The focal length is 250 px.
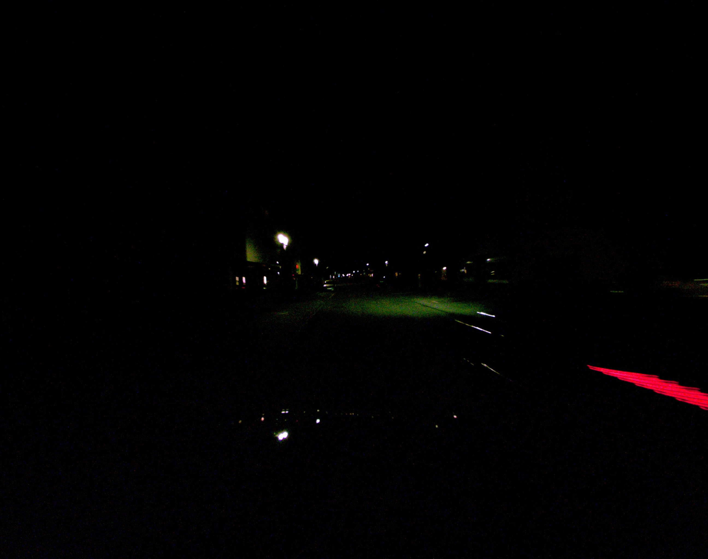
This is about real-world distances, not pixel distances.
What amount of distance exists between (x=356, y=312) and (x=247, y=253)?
9.82 metres

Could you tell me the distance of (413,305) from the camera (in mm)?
14717

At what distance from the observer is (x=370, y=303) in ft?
54.8

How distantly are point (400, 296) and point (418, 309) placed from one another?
8.35 metres

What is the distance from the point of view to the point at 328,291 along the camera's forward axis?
32.8m

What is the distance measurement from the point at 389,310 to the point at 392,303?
338cm

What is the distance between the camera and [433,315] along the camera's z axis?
35.0ft

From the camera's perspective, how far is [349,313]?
12057 mm

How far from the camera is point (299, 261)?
3647 cm

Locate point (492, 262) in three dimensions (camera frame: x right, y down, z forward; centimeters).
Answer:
(1188, -170, 2159)

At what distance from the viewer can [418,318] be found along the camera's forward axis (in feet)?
32.9

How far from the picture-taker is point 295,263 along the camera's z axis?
33.7 metres

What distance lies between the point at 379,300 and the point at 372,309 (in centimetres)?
495

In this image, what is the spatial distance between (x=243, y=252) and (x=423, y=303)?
498 inches

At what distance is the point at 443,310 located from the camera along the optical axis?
38.9 feet

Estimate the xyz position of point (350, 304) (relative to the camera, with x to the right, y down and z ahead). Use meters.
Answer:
(-0.31, 1.45, 16.04)

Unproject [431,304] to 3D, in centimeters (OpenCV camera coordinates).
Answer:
(437, 127, 1423)
